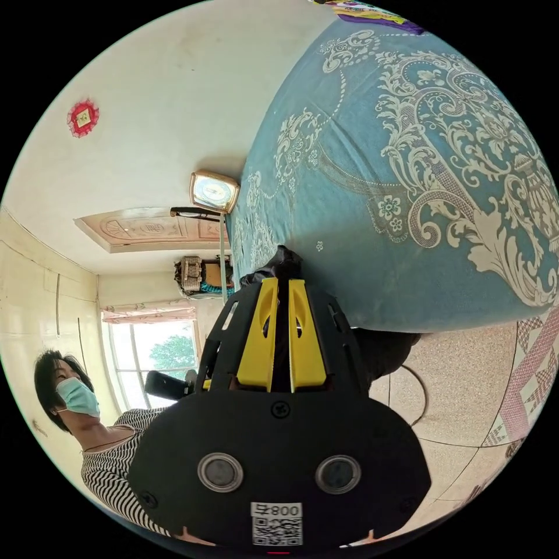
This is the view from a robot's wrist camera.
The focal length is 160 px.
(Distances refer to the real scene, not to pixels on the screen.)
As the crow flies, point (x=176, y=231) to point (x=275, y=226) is 86.8 inches.
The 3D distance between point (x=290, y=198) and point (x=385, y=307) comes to 18.4 inches.
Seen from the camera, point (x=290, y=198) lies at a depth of 21.0 inches.
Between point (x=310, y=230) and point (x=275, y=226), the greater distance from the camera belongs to point (x=275, y=226).
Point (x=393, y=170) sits 7.9 inches from the camera.
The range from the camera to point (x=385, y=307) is 9.9 inches.
